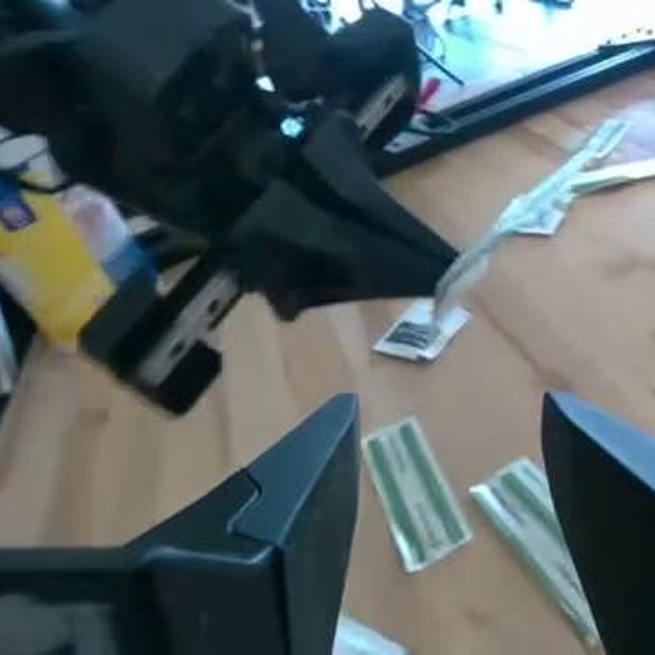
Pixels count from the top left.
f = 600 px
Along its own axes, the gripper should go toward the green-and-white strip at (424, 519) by 0.3 cm left and 13.6 cm down.
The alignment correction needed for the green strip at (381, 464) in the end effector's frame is 2.6 cm left and 13.1 cm down.
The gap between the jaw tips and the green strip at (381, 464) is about 22.5 cm.
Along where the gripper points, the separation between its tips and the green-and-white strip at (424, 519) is 14.2 cm.
